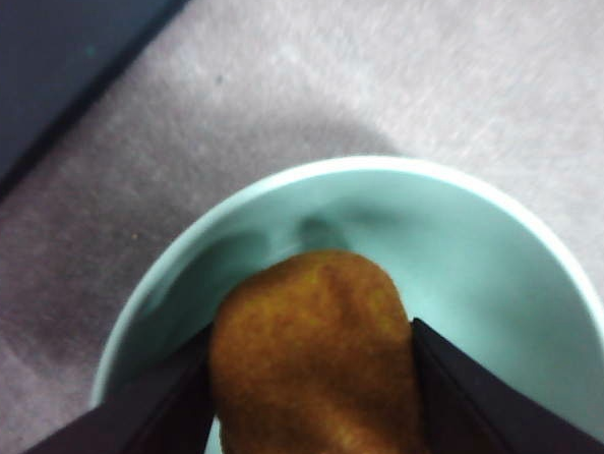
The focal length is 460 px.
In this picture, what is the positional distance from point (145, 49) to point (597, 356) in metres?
0.16

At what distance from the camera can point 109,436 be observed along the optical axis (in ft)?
0.24

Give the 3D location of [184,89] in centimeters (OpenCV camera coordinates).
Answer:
(-4.0, -4.7, 15.9)

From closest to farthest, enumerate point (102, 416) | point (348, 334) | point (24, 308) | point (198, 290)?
point (102, 416) < point (348, 334) < point (198, 290) < point (24, 308)

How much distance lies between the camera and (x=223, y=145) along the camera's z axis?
0.16m

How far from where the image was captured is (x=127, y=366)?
0.10 metres

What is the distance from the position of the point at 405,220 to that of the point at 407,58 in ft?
0.22

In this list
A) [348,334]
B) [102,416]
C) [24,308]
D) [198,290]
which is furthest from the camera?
[24,308]

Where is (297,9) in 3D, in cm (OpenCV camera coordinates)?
(-0.2, -7.7, 16.4)

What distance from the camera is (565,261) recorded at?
0.358 ft

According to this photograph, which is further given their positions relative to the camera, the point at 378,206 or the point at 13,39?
the point at 13,39

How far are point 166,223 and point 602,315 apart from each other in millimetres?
128

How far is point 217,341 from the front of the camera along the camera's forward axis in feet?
0.35

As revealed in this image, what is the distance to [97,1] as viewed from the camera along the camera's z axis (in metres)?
0.15

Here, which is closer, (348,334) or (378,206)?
(348,334)

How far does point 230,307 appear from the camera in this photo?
0.11m

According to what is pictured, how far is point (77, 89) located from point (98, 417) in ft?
0.36

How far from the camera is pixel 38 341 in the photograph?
0.15 m

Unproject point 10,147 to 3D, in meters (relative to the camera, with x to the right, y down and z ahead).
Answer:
(-0.091, -0.025, 0.149)

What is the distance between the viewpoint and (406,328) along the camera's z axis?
0.11 m

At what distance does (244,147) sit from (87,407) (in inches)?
3.86

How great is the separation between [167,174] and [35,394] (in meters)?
0.08

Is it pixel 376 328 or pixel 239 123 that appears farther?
pixel 239 123
